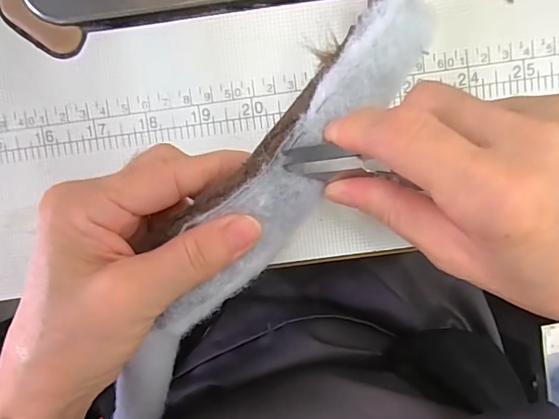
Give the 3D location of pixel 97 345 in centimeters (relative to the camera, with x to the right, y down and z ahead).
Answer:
(-6.4, 4.8, 14.6)

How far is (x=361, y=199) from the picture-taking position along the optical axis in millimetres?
173

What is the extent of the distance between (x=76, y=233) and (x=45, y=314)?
30 millimetres

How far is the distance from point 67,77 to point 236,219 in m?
0.118

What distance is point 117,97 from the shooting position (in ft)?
0.717

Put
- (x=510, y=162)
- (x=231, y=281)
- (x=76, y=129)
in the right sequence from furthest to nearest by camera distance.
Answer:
1. (x=76, y=129)
2. (x=231, y=281)
3. (x=510, y=162)

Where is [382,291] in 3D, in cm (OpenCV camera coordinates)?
(8.4, 6.9, 36.2)

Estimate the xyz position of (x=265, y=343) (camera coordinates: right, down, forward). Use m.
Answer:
(-0.011, 0.105, 0.332)

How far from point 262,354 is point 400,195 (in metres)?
0.204

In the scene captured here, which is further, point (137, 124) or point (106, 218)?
point (137, 124)

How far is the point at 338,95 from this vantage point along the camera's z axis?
185 mm

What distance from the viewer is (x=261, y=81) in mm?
220

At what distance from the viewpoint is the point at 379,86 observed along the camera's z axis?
193 mm

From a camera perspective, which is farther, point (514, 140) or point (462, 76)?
point (462, 76)

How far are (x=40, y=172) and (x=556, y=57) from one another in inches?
9.85

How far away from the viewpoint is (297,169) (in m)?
0.179

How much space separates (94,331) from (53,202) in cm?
4.7

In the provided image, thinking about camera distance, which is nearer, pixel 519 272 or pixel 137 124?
pixel 519 272

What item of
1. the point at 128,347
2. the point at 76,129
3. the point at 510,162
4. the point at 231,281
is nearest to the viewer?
the point at 510,162

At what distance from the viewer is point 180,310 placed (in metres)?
0.171

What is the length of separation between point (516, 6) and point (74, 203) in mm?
213

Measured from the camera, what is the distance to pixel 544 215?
132mm

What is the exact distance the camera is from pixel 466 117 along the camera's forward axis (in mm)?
148
